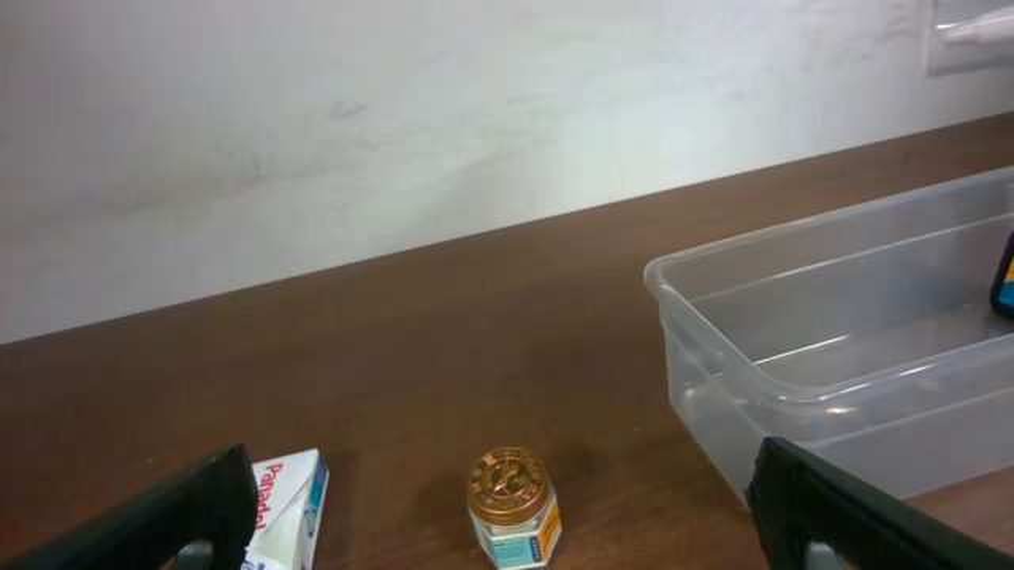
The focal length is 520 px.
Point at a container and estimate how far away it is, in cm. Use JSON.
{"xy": [512, 493], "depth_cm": 23.6}
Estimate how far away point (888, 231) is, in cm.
32.0
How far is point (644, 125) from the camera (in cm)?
61.4
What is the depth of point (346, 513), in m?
0.303
